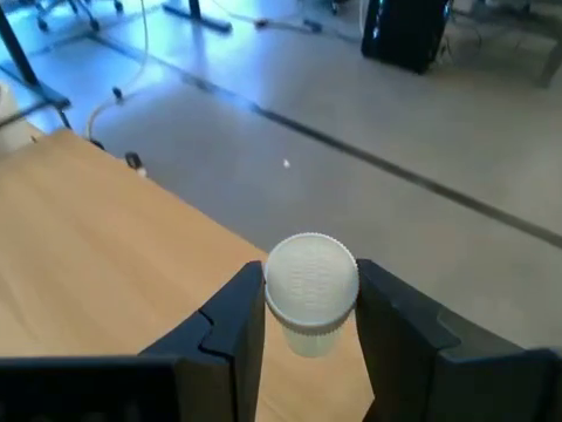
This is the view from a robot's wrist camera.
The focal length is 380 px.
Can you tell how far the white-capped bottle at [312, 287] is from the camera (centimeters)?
about 9.7 cm
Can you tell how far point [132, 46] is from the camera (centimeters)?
about 275.9 cm
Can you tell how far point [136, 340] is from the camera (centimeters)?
about 24.7 cm
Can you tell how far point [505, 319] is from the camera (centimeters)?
about 134.4 cm
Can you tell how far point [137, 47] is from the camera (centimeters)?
about 274.6 cm
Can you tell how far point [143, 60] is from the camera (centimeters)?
about 262.4 cm
